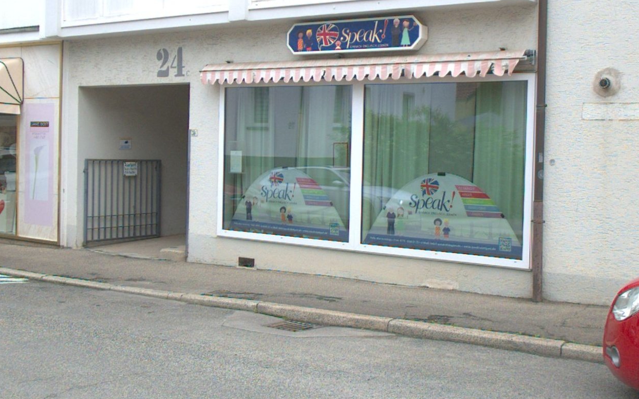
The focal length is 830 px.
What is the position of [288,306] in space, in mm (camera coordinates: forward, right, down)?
(9382, -342, 1152)

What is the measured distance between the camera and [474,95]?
10065 millimetres

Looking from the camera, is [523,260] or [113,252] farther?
[113,252]

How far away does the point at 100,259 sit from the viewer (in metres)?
13.4

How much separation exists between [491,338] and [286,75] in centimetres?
480

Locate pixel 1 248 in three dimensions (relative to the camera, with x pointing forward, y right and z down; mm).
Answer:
(14782, -5630, 828)

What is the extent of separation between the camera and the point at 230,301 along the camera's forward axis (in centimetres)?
993

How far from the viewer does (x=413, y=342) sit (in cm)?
814

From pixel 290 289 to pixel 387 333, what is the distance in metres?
2.35

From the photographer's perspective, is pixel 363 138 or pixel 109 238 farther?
pixel 109 238

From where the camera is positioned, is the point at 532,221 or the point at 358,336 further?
the point at 532,221

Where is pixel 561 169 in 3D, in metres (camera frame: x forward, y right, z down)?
(9.35, 2.73, -0.33)

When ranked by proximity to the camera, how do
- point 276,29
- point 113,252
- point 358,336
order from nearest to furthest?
point 358,336, point 276,29, point 113,252

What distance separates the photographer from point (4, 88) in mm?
14259

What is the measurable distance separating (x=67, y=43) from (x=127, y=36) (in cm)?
172

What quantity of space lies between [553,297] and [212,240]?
516 cm

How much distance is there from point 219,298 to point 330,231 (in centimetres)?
193

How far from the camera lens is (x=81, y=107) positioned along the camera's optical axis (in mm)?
13975

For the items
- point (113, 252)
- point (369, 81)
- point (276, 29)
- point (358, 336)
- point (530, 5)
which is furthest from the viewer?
point (113, 252)

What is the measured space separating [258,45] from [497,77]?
3.77m

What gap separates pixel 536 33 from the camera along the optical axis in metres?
9.49

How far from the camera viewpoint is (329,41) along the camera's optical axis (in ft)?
35.5

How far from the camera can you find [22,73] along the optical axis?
1454cm
